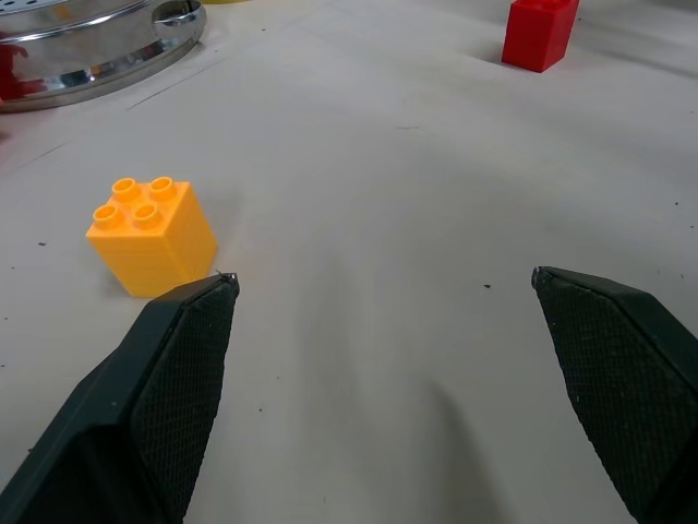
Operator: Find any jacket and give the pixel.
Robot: not found
